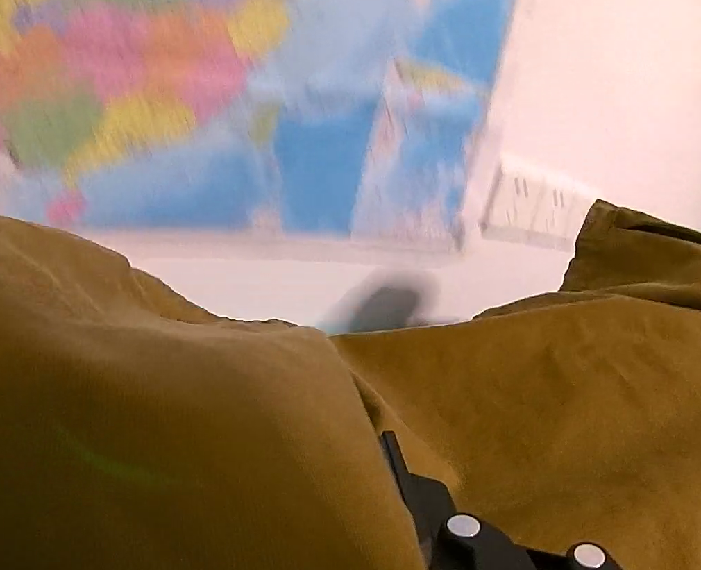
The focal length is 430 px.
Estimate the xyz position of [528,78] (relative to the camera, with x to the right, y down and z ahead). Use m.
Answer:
(0.214, -0.251, 0.436)

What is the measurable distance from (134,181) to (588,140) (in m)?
0.580

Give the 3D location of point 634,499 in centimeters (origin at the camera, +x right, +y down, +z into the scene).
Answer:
(10.1, 6.9, 10.9)

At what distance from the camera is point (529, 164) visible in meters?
0.501

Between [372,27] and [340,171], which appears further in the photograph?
[340,171]

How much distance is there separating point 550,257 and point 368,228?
0.334 meters

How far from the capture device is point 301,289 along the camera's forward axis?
1.482 ft

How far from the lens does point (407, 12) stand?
345 millimetres

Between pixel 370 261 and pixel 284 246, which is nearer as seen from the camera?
pixel 284 246

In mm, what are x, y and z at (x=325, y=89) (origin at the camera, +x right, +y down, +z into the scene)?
(-19, -178, 356)

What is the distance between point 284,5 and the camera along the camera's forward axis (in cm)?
30.1

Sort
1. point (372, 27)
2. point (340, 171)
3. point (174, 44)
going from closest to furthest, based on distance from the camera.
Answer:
point (174, 44) < point (372, 27) < point (340, 171)

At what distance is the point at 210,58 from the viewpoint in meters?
0.301

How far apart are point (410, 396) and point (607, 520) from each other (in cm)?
8.8

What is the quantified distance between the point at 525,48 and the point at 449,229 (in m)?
0.246

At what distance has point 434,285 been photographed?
531 millimetres

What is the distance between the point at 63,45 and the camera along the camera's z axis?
23.8 cm

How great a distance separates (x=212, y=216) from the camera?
370 millimetres

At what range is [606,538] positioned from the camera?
0.324 ft

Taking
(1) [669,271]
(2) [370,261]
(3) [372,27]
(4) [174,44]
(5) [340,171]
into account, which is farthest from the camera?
(2) [370,261]

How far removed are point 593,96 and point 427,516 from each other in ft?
2.042

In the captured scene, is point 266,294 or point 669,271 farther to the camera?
point 266,294

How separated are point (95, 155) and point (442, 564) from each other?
36.2 centimetres
